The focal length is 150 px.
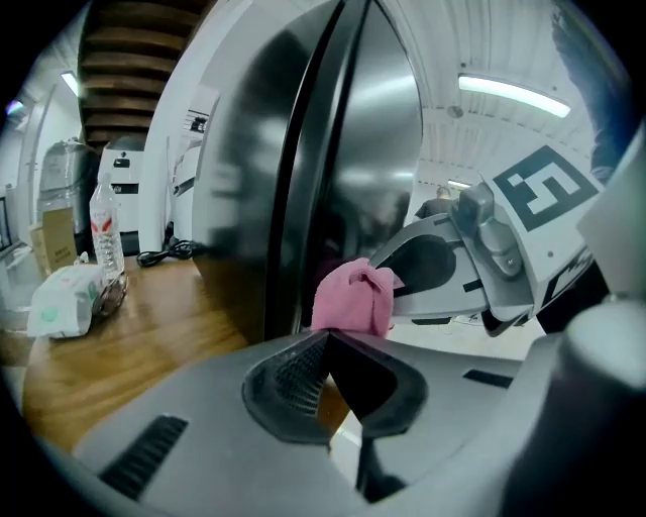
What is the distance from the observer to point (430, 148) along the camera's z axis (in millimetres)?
2598

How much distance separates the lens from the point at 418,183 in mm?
4729
